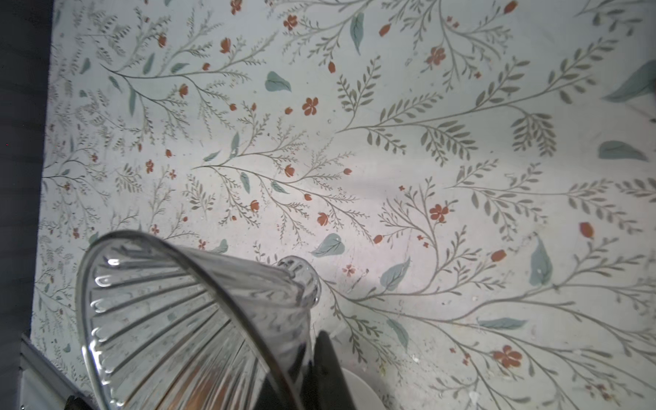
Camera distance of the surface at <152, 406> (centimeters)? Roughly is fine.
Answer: 10
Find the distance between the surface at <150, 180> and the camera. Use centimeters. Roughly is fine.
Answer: 31
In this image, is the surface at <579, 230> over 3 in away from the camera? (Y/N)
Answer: Y
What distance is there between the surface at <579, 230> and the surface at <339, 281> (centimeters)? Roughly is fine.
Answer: 17
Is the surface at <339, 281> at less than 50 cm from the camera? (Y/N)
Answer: Y
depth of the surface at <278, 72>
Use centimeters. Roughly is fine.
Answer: 24
